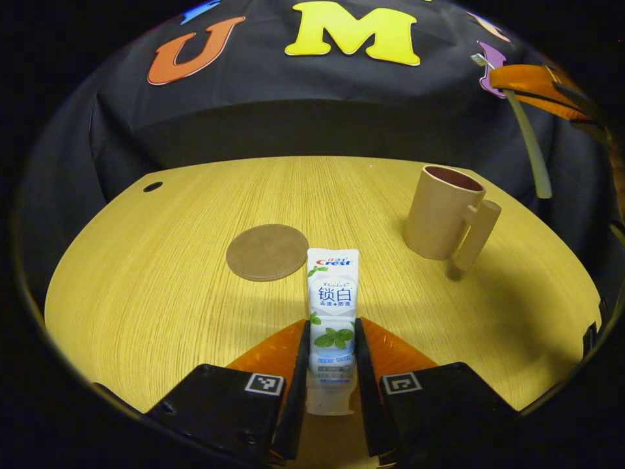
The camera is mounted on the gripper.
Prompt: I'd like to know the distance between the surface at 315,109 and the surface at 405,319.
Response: 535 mm

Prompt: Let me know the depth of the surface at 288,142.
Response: 521 mm

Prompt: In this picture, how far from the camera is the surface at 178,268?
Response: 219 mm

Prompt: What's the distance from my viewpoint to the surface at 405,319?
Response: 169 mm

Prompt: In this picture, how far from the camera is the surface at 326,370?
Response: 108 mm

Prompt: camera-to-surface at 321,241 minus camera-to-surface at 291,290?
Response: 61 mm

